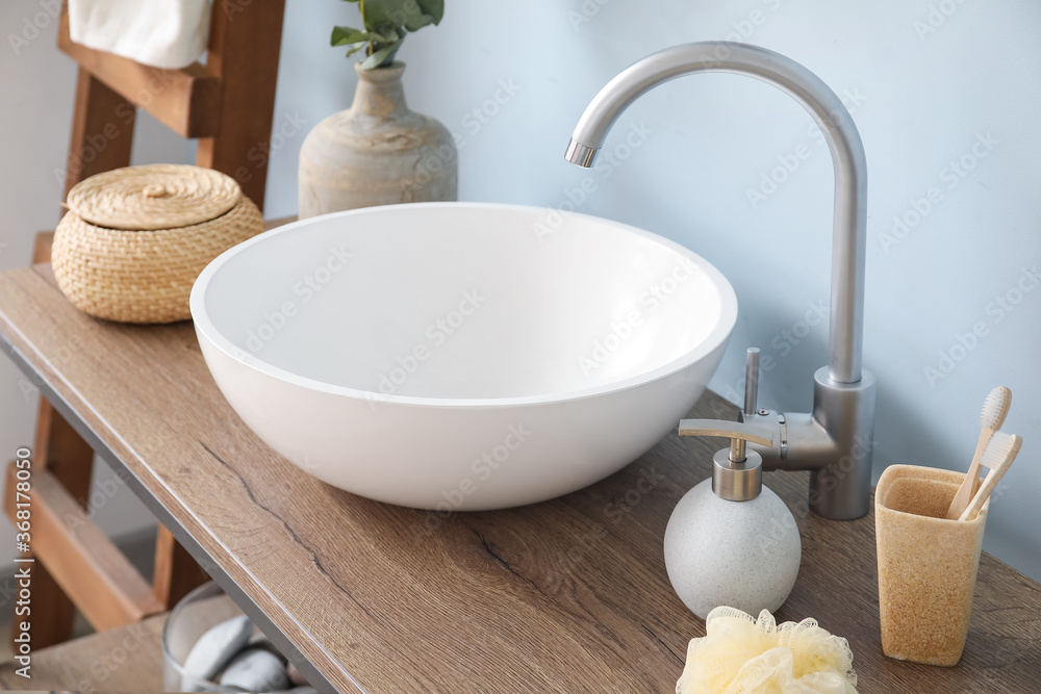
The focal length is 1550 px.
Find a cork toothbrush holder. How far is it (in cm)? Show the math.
Position in the image: (924, 565)
Opposite edges: (916, 465), (929, 663)
Apparent span = √((929 − 916)² + (663 − 465)²) = 198 px
Real span ≈ 12.2 cm
Distance = focal length × real span / apparent span = 1550 × 12.2 / 198 = 95.5 cm
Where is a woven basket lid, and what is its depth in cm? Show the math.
Position in the image: (153, 198)
Opposite edges: (66, 202), (240, 191)
Apparent span = √((240 − 66)² + (202 − 191)²) = 174 px
Real span ≈ 15.2 cm
Distance = focal length × real span / apparent span = 1550 × 15.2 / 174 = 135.4 cm
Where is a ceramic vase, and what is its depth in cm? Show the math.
Position in the image: (376, 151)
Opposite edges: (301, 178), (447, 130)
Apparent span = √((447 − 301)² + (178 − 130)²) = 154 px
Real span ≈ 13.1 cm
Distance = focal length × real span / apparent span = 1550 × 13.1 / 154 = 131.9 cm
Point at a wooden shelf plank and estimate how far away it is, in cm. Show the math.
Position in the image: (154, 87)
Opposite edges: (58, 40), (219, 117)
Apparent span = √((219 − 58)² + (117 − 40)²) = 178 px
Real span ≈ 17.6 cm
Distance = focal length × real span / apparent span = 1550 × 17.6 / 178 = 153.3 cm
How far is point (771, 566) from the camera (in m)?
0.977
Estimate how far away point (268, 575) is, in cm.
103.2
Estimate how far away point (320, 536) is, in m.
1.069
